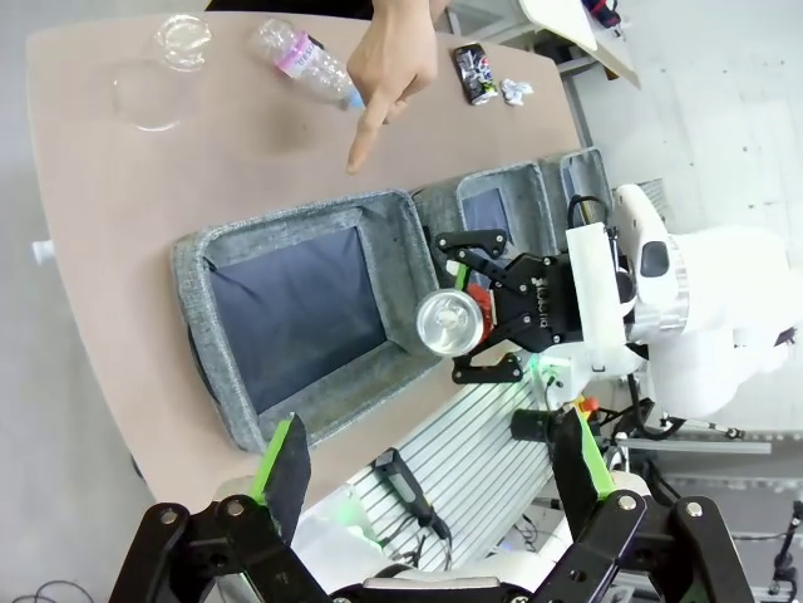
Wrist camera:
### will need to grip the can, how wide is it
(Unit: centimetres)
5

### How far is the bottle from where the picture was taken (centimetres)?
47

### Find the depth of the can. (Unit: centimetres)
33

